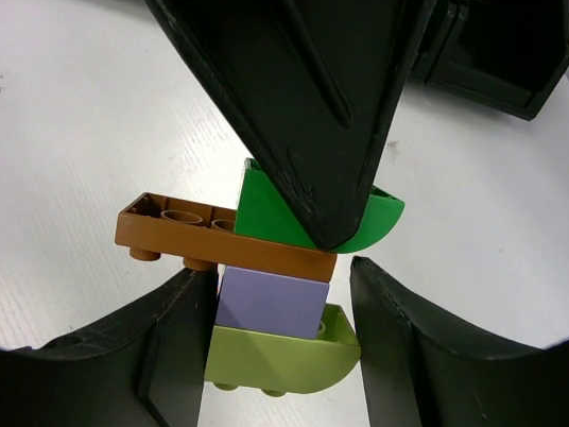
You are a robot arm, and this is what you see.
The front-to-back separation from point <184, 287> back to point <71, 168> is twenty-three centimetres.
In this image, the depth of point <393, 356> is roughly nine centimetres.
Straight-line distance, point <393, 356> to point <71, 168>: thirty-two centimetres.
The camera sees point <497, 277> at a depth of thirty-eight centimetres.
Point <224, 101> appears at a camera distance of nine centimetres.
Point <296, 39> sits nine centimetres from the camera.
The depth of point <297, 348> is thirteen centimetres.
